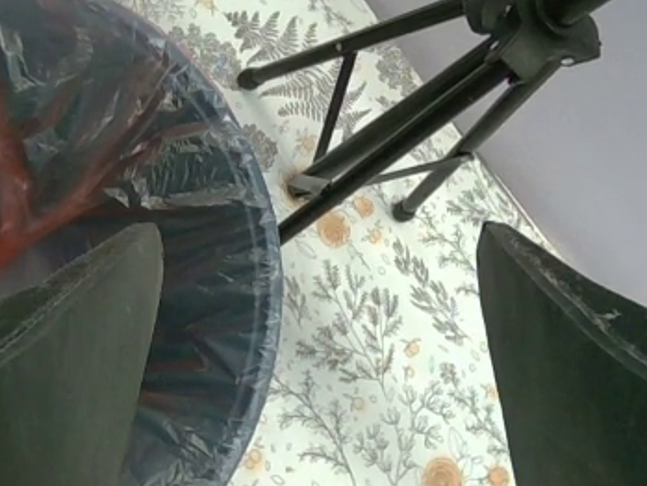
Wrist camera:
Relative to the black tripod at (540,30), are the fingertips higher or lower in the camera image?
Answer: In the camera image, the fingertips appear lower than the black tripod at (540,30).
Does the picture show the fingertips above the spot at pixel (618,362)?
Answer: Yes.
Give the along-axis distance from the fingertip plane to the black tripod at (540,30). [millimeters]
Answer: 174 millimeters forward.
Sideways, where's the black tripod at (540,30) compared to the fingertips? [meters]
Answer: Something like 0.099 meters right.
